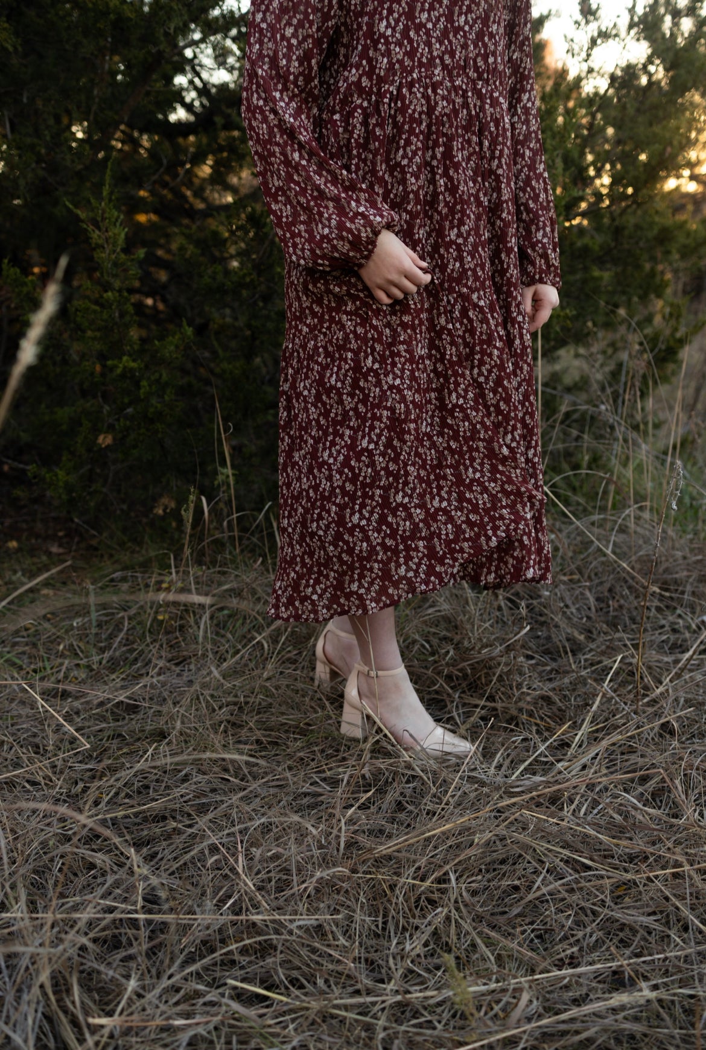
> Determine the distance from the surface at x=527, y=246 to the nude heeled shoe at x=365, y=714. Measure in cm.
roughly 75.8 centimetres
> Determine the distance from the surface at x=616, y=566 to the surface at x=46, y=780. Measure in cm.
roughly 118.8 centimetres
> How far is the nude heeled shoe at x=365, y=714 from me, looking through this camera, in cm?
roughly 173.7 centimetres
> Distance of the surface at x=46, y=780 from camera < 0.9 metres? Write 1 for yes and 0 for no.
0
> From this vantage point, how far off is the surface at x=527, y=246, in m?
roughly 1.732 metres
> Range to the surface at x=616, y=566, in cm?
roughly 227.3 centimetres
